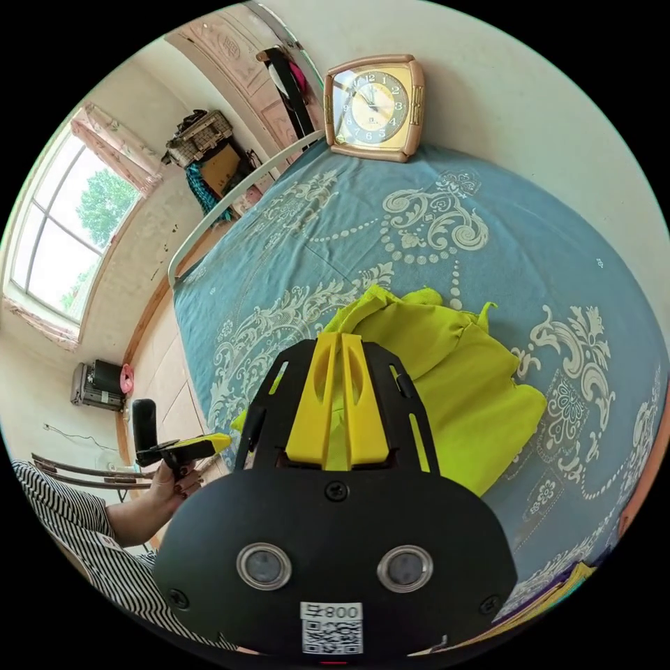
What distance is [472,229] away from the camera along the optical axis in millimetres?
413

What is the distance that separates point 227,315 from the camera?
0.656 meters

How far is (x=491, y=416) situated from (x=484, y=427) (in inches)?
1.03

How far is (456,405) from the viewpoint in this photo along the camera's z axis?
1.052 ft

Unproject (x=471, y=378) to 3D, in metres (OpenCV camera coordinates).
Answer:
(0.246, 0.067, 0.316)

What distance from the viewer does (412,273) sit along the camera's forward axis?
1.475ft

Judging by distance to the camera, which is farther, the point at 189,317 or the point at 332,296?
the point at 189,317

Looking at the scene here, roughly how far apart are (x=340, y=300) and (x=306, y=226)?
37.2 cm

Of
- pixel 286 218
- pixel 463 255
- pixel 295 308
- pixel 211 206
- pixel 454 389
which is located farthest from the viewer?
pixel 211 206

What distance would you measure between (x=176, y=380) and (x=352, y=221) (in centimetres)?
297.2

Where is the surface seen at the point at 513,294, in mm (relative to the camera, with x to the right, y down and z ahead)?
(399, -109, 340)

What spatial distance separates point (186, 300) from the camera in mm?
815

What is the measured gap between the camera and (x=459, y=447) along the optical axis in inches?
11.87

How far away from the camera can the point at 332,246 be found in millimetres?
570

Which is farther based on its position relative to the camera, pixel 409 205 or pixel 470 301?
pixel 409 205

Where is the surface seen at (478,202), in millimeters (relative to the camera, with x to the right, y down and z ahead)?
(424, -427, 419)

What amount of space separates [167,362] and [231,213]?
2583 mm

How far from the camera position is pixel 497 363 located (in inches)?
11.88

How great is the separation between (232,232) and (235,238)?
0.083m

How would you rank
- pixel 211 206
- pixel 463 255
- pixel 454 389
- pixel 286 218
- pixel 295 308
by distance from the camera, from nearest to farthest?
pixel 454 389 < pixel 463 255 < pixel 295 308 < pixel 286 218 < pixel 211 206

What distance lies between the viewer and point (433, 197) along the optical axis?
0.485 metres

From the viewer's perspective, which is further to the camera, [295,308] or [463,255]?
[295,308]

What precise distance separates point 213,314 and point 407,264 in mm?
716
